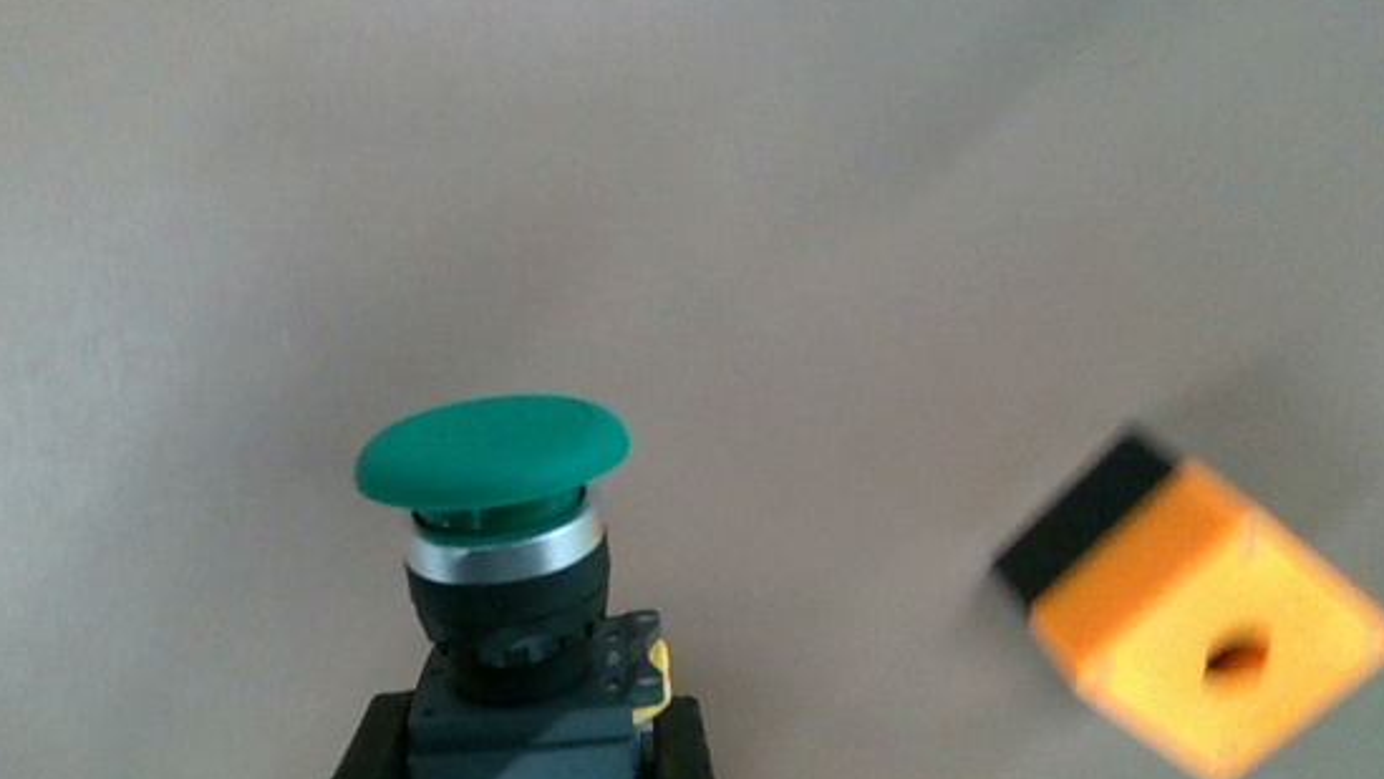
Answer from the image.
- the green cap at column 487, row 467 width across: 3 cm
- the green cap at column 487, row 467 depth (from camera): 13 cm
